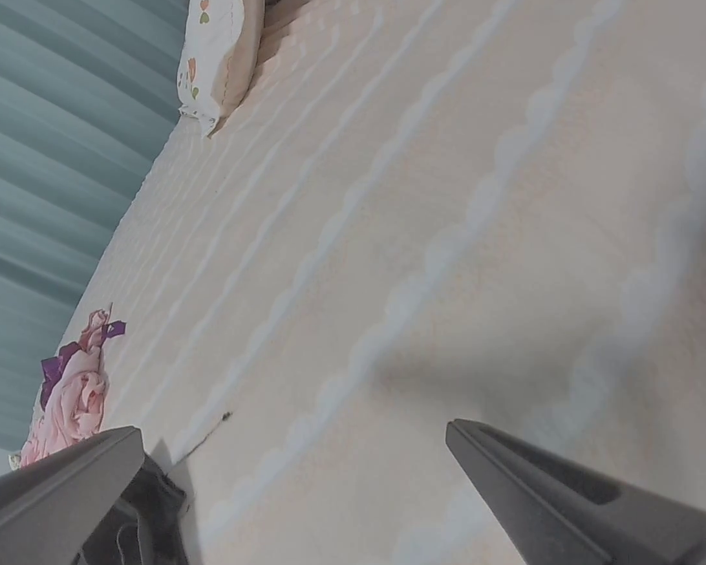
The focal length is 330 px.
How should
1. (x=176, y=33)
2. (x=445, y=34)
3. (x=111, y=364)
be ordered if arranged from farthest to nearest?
(x=176, y=33), (x=111, y=364), (x=445, y=34)

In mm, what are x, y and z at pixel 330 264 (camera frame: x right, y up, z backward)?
(-13, 11, -198)

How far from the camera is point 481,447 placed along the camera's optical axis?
0.261ft

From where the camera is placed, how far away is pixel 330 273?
196 millimetres

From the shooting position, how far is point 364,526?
122mm

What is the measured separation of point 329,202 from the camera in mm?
223

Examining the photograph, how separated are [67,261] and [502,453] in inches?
74.49

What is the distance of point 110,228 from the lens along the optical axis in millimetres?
1335

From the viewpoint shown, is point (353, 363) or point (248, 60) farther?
point (248, 60)

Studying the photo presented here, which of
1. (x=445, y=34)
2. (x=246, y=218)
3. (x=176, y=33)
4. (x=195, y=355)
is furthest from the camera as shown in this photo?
(x=176, y=33)

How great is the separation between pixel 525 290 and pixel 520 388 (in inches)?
1.38

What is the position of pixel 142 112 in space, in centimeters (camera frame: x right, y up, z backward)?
(-89.3, 74.8, -116.2)

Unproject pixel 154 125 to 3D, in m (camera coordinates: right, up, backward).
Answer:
(-0.859, 0.701, -1.221)

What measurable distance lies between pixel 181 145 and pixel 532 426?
83.8cm

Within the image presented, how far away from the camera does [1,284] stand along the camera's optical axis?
1128mm

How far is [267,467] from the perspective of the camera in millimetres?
168

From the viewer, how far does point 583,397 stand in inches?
3.79

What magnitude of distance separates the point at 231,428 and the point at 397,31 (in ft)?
1.113

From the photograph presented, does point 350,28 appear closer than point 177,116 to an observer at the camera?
Yes

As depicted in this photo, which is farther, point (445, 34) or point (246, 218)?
point (246, 218)

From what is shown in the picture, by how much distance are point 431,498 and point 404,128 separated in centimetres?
19.4

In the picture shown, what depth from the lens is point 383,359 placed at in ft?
0.495

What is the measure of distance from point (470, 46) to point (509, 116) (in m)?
0.077
